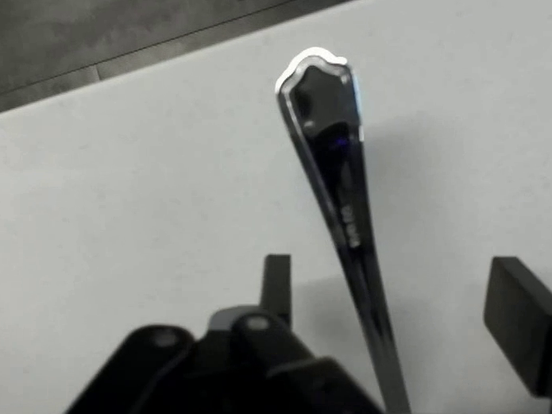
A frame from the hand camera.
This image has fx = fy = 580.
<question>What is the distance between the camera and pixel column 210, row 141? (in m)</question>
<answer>0.190 m, roughly.</answer>
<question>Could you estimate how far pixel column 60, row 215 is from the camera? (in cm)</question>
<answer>It's 20.0 cm away.</answer>
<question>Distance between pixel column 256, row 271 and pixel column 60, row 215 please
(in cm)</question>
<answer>I'd say 7.0 cm.</answer>
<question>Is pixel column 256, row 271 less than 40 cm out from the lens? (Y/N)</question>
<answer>Y</answer>
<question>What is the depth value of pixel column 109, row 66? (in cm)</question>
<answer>Roughly 112.7 cm.</answer>
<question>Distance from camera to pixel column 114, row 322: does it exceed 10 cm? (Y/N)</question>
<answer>Y</answer>
